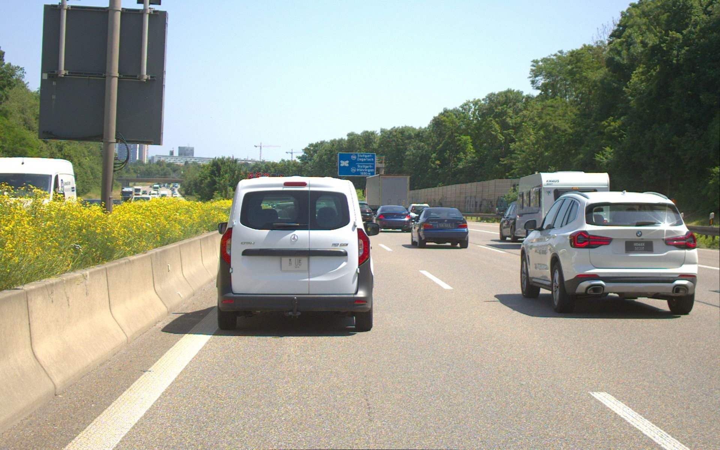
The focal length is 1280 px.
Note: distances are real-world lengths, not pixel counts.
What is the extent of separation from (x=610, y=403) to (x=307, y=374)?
9.24ft

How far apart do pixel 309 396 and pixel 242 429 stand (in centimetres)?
145

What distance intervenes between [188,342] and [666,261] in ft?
21.3

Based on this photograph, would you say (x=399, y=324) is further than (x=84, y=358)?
Yes

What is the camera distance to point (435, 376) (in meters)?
11.3

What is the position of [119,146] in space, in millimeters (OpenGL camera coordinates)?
(-3502, 1079, -18918)

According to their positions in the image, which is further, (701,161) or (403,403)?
(701,161)

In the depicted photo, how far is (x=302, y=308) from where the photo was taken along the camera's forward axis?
13.8m

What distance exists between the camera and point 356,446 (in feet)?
26.3

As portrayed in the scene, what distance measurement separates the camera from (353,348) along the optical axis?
1345 centimetres

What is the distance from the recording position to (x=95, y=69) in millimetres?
19057

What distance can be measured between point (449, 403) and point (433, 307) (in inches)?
350

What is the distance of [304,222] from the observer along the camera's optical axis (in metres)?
14.1

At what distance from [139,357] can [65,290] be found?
184 centimetres

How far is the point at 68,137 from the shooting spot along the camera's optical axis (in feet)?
62.1

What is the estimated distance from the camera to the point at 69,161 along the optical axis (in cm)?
3716

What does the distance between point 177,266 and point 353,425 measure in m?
9.70

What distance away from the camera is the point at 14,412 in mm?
8333

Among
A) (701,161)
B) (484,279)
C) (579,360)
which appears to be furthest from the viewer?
(701,161)

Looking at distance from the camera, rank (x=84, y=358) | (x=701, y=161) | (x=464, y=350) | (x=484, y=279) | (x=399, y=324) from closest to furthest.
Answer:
(x=84, y=358) → (x=464, y=350) → (x=399, y=324) → (x=484, y=279) → (x=701, y=161)

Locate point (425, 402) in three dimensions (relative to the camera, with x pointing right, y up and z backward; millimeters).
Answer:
(516, -1371, -9713)

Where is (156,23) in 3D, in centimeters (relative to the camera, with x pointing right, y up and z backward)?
(-297, 288, -1898)

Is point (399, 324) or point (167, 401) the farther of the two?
point (399, 324)
